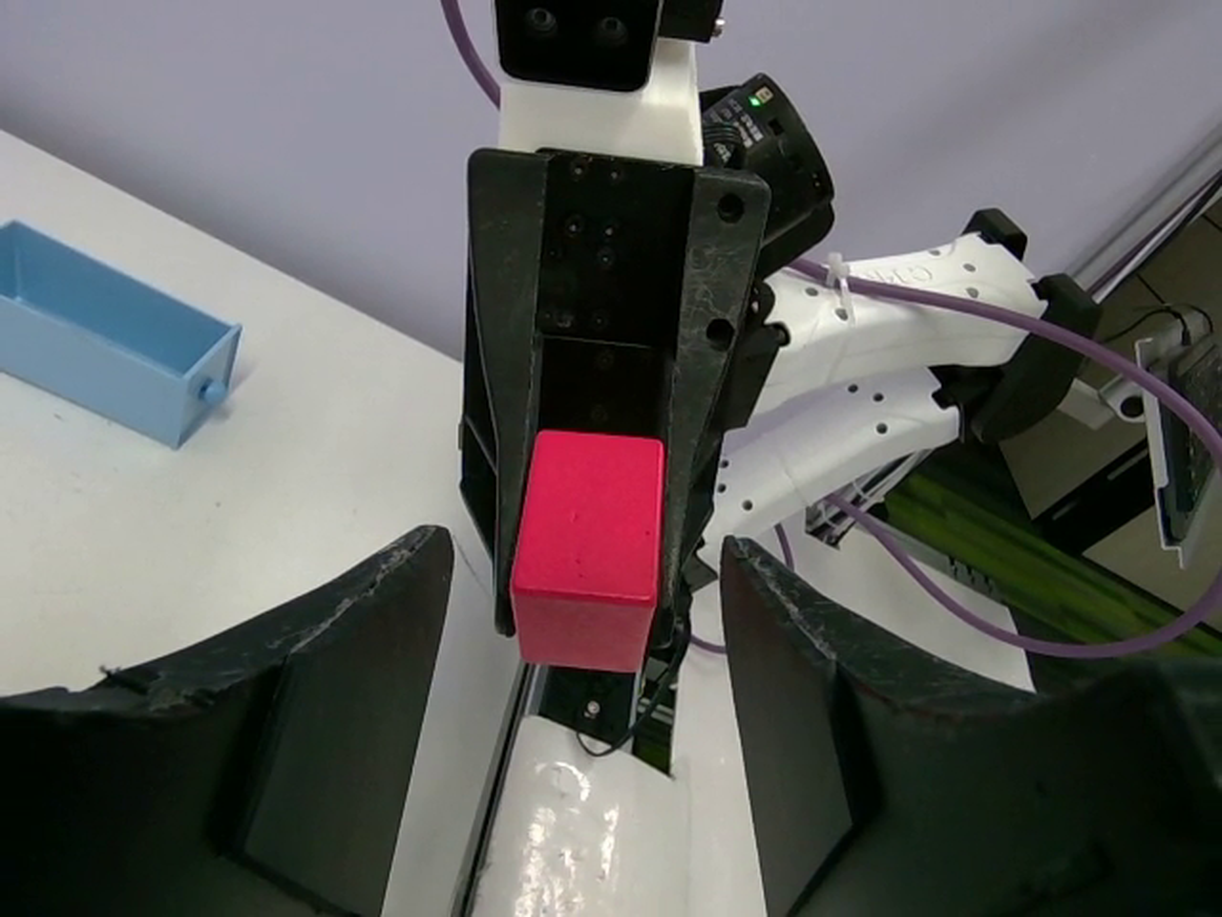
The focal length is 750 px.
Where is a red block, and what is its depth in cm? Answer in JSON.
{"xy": [587, 564], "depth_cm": 15.7}
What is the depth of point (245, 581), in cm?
50.9
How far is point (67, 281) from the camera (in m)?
0.55
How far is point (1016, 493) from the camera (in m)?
3.55
